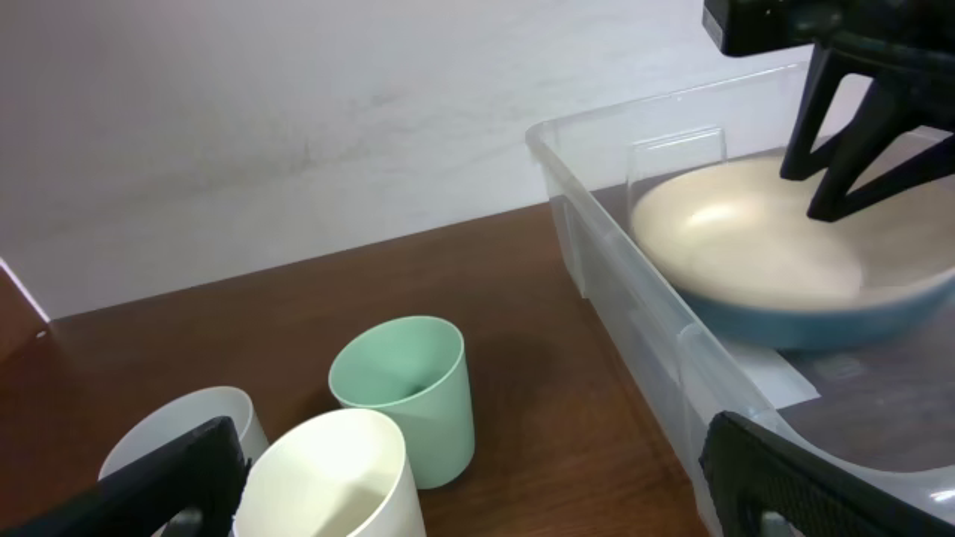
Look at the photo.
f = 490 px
[request] If the photo were flipped upside down, which of the outer cup at pixel x=330, y=487 or the green cup at pixel x=399, y=367 would end up nearer the bottom edge?
[reply] The green cup.
[request] If you covered the right half of this photo with your hand, would most of the outer cup at pixel x=330, y=487 still be visible?
[reply] Yes.
